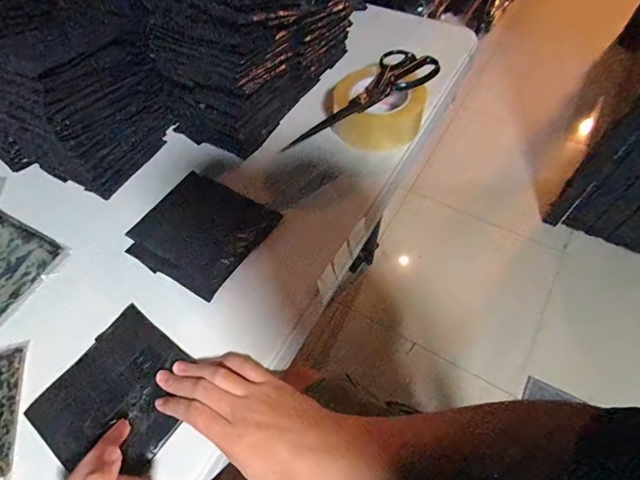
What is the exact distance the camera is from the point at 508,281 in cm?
152.8

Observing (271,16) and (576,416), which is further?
(271,16)

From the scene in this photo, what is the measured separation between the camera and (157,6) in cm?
45.7

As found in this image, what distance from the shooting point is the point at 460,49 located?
740 millimetres

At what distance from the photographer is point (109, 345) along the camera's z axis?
410 mm

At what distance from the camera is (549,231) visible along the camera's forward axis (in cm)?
136.6

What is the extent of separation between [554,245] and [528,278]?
0.585 ft

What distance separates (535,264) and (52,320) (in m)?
1.419

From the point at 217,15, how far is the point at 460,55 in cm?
47.3

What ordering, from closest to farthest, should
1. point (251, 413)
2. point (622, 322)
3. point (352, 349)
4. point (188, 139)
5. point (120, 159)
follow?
point (251, 413), point (120, 159), point (188, 139), point (352, 349), point (622, 322)

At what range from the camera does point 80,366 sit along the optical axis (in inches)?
15.62

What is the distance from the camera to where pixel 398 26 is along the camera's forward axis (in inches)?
30.37

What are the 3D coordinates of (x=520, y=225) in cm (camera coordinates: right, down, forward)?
(62.4, -4.5, 136.7)

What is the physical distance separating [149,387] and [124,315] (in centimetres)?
9.1

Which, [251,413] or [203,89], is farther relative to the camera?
[203,89]

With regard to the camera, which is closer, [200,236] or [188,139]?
[200,236]

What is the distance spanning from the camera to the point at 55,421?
1.211 ft

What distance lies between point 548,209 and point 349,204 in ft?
3.665

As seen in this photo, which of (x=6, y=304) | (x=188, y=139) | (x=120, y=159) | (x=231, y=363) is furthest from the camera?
(x=188, y=139)

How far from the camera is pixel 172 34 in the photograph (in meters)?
0.471

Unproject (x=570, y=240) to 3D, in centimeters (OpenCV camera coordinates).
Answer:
(74.5, 0.3, 132.4)

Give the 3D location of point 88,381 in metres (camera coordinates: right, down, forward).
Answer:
(-0.233, 0.142, 0.388)

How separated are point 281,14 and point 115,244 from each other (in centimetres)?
34.0
